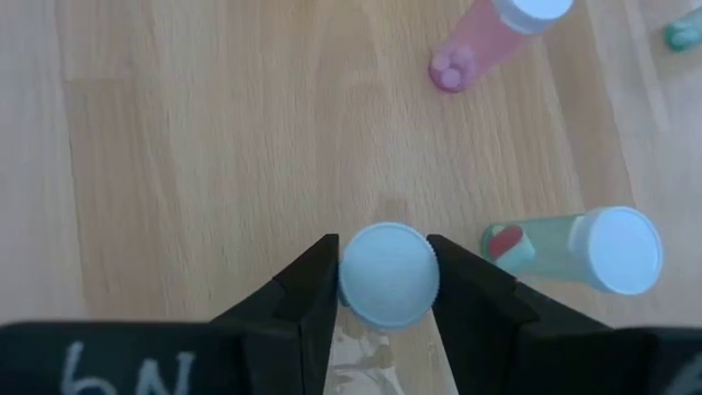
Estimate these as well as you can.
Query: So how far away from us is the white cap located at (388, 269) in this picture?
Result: 9 centimeters.
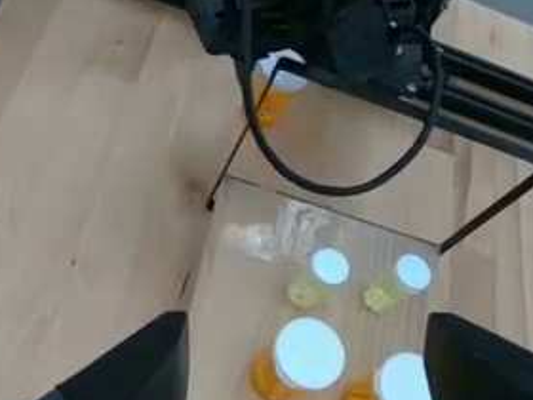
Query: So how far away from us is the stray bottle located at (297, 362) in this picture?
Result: 37 centimeters.
